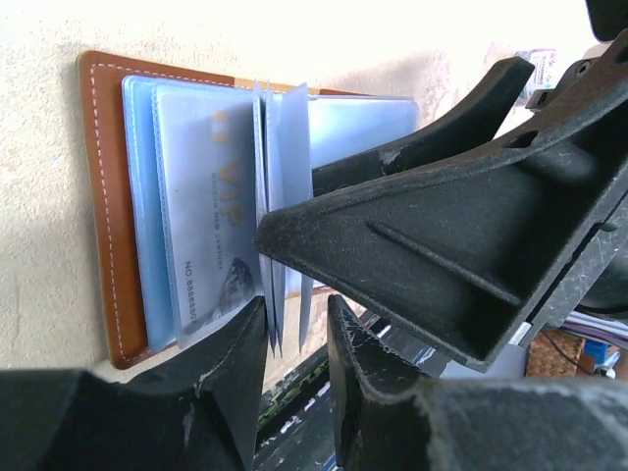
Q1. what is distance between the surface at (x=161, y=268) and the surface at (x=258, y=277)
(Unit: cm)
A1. Straight line: 4.6 cm.

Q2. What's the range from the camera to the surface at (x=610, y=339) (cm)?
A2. Roughly 66.5 cm.

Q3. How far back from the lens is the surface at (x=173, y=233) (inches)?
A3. About 5.2 in from the camera.

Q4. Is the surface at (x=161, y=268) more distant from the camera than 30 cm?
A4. no

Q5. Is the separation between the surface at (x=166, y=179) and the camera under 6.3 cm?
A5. no

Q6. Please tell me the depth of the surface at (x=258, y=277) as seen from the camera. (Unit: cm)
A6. 16.9 cm, roughly.

